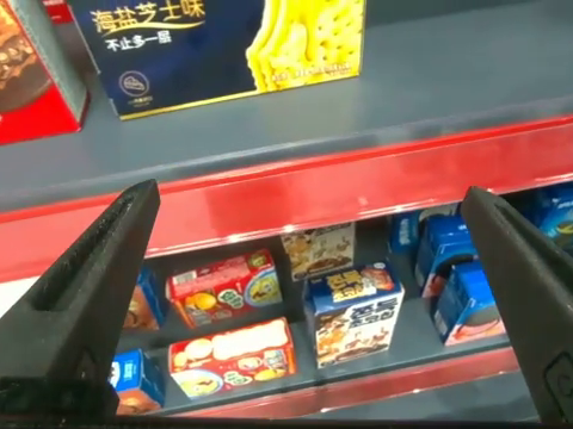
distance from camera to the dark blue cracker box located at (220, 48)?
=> Approximately 23.0 cm.
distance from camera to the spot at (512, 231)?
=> Approximately 10.0 cm.
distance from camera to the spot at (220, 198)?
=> Approximately 21.7 cm.
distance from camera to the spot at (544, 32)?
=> Approximately 29.2 cm.
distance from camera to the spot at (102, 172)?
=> Approximately 22.2 cm.
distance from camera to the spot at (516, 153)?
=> Approximately 23.1 cm.
